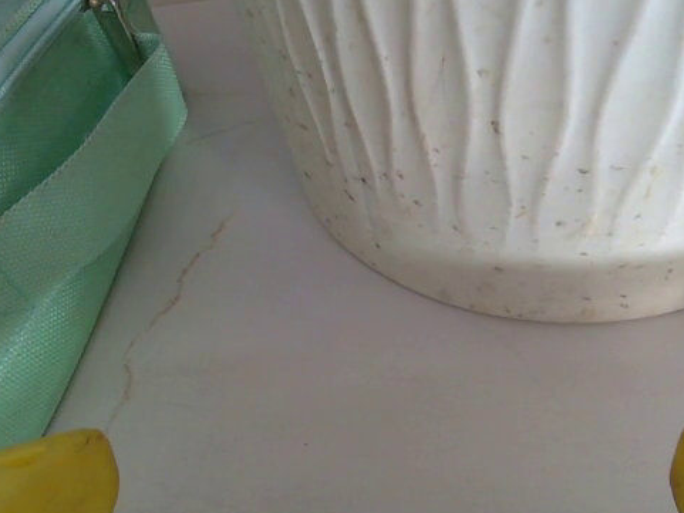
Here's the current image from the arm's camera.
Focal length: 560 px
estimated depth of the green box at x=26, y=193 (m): 0.17
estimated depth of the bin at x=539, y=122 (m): 0.12
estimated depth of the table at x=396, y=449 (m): 0.16
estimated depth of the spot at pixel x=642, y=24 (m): 0.09
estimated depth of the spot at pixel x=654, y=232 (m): 0.14
